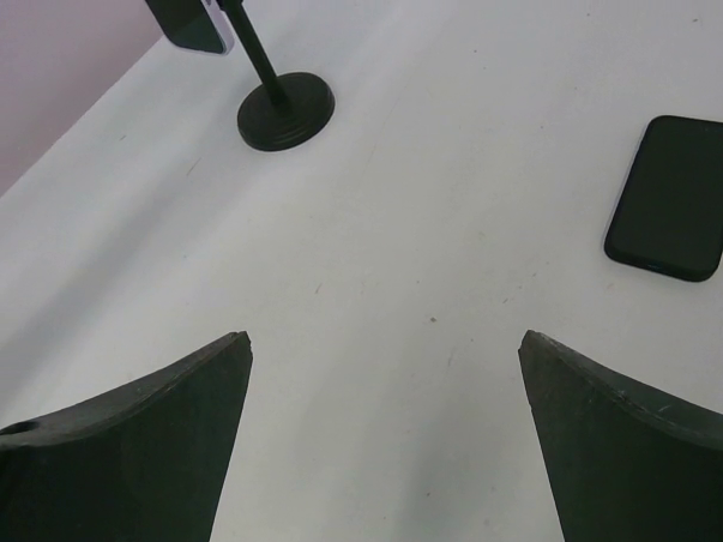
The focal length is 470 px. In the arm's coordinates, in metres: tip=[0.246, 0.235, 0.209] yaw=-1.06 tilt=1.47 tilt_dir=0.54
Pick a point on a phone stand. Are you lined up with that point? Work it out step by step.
Phone stand: at (290, 107)
Where the gripper would land if lowered straight down: (461, 473)
Offset right in the image ≈ -0.149 m
Offset up in the image ≈ 0.379 m
Image right, in the arm's axes = (cos(yaw), sin(yaw)) = (cos(-1.06), sin(-1.06)) = (0.489, -0.872)
Image up, in the arm's axes = (-sin(yaw), cos(yaw)) = (0.872, 0.489)
Move = offset right · image right + offset up · image up = -0.149 · (0.489, -0.872) + 0.379 · (0.872, 0.489) = (0.258, 0.315) m
Target = tip + move = (0.246, 0.235) + (0.258, 0.315) = (0.504, 0.550) m
Length of the move = √(0.258² + 0.315²) = 0.407 m
Lined up (within 0.02 m)? 0.407 ≥ 0.02, so no
